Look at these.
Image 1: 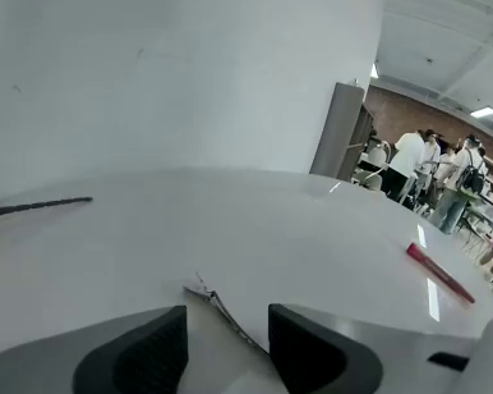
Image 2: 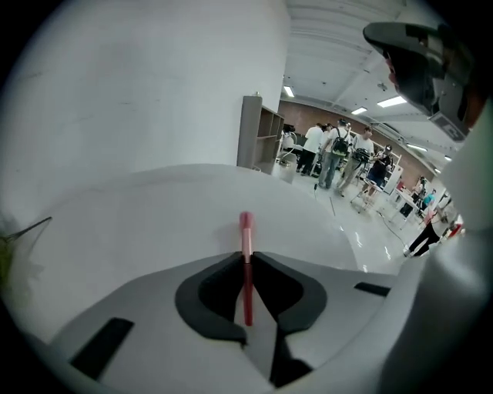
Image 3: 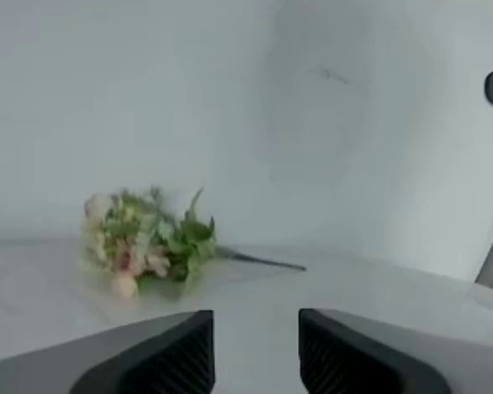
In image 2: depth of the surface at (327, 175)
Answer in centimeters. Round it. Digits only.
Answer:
256
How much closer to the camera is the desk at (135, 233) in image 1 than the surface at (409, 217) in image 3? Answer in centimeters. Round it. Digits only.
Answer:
39
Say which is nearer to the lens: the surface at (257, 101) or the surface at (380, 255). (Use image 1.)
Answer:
surface at (380, 255)
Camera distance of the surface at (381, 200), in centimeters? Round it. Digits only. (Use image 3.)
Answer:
50
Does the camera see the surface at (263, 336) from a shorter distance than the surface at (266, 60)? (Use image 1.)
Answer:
Yes.
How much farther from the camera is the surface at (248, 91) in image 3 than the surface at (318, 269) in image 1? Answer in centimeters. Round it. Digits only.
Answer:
19
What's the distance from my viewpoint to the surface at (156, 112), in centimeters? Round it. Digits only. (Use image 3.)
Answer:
34
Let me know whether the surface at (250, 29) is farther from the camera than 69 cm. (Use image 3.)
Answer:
No.
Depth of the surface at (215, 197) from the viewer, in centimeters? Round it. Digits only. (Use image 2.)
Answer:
19
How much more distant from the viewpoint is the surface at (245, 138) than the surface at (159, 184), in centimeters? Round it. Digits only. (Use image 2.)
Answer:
55
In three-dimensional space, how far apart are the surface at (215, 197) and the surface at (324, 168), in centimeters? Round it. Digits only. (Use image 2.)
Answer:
313
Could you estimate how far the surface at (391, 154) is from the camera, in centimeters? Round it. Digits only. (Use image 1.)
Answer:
276
